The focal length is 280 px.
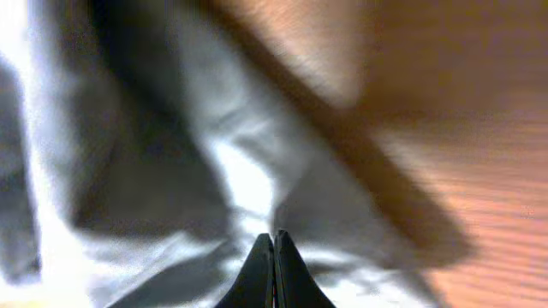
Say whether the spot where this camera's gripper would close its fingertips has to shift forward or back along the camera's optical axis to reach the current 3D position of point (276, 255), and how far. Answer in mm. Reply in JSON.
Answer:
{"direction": "back", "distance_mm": 19}

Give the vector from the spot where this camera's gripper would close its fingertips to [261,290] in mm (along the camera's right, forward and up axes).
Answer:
(-2, -36, 6)

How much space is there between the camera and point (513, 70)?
0.258 ft

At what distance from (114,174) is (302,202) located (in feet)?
0.27

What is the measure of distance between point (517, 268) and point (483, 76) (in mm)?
77

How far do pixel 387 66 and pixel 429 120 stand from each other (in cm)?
2.3

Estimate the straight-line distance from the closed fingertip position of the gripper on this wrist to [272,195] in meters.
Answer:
0.03

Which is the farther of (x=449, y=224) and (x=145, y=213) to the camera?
(x=145, y=213)

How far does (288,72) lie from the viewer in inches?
3.89

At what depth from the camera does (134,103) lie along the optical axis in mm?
112

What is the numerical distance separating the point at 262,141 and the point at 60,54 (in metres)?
0.08

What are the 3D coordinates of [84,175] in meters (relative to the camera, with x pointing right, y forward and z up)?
(-0.081, 0.119, -0.010)

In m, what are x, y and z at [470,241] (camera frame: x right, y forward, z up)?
(0.077, 0.106, -0.034)

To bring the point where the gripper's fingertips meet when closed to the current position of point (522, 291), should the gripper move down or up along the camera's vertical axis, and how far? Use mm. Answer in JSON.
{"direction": "down", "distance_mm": 20}

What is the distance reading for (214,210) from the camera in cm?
12.7

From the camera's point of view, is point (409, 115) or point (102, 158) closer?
point (409, 115)

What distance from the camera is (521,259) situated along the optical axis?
0.10 m

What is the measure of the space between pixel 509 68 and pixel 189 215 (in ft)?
0.42

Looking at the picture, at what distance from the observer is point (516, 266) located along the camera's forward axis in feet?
0.34

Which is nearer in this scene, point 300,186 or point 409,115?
point 409,115

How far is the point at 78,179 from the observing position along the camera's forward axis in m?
0.12

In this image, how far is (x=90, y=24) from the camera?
0.10m

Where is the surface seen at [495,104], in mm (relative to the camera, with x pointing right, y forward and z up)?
(68, 84, 15)

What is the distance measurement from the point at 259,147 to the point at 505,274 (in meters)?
0.11

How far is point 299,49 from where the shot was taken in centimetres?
9.4
